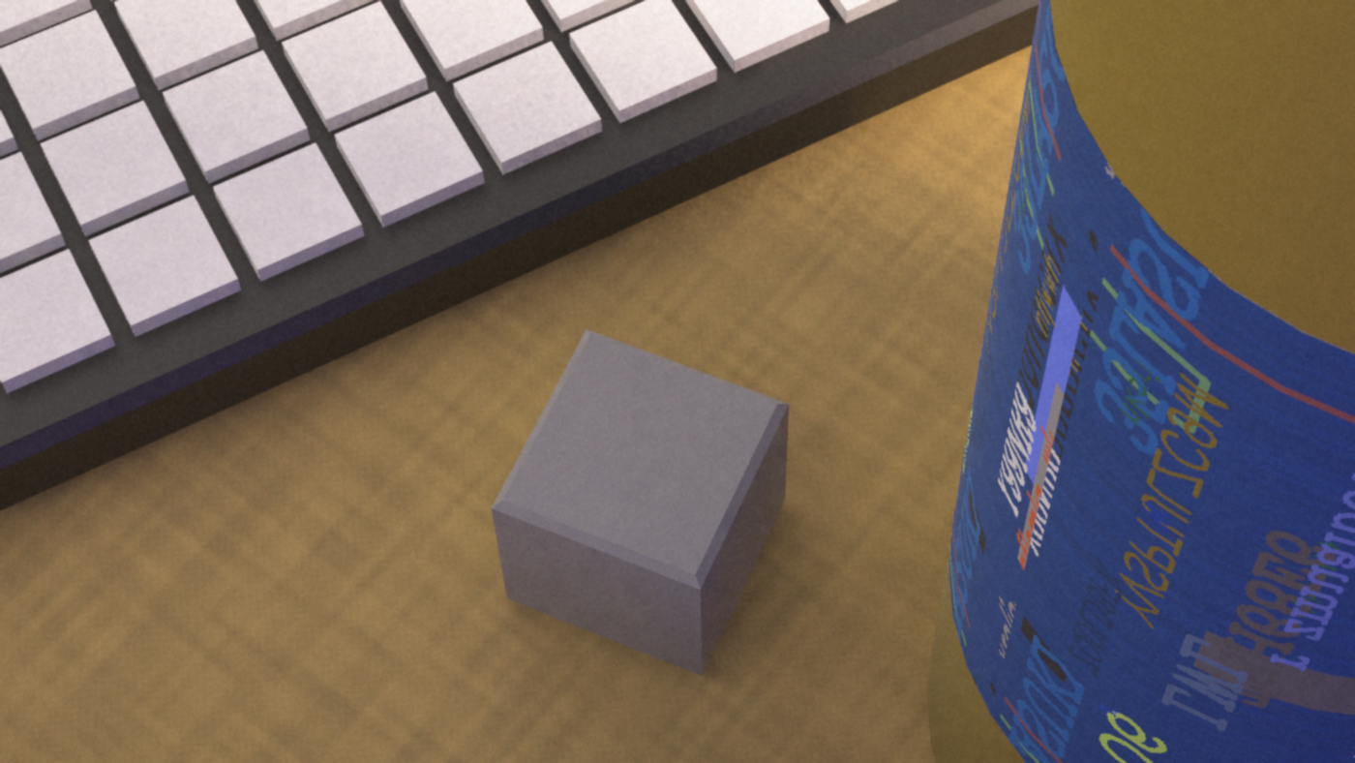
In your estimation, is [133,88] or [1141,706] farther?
[133,88]

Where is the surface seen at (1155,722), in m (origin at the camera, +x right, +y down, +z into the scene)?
(0.049, 0.035, 0.263)

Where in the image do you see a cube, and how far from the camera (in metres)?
[643, 501], 0.326 metres

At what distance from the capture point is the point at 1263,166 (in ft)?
0.606

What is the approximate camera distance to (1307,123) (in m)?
0.178

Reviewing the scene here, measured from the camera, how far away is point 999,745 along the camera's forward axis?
0.990 ft

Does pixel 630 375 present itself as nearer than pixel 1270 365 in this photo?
No

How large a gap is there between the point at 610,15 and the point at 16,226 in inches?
3.62

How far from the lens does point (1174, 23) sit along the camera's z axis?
7.24 inches

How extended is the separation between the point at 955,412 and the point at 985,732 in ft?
0.234

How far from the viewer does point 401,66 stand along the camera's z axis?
37.6 cm

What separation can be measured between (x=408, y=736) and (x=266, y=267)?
0.227ft

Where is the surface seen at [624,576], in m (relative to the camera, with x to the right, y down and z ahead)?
(-0.007, 0.025, 0.327)

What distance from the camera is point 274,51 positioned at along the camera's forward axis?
1.253 feet

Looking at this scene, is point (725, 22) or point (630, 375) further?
point (725, 22)

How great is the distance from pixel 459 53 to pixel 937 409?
87 mm

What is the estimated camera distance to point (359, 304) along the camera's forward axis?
36.1cm

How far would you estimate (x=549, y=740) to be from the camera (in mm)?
341
